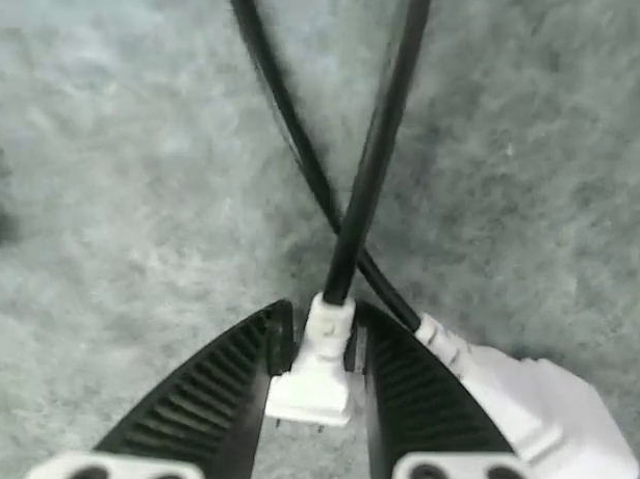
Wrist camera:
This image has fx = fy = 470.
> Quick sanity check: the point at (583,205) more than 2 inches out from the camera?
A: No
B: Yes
B
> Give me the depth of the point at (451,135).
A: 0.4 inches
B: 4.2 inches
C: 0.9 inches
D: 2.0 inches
B
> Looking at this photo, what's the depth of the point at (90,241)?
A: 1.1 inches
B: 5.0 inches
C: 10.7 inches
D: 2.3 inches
B
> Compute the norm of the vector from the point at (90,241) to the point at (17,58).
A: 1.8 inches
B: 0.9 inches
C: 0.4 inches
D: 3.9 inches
A
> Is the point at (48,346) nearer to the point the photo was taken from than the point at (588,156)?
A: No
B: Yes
A
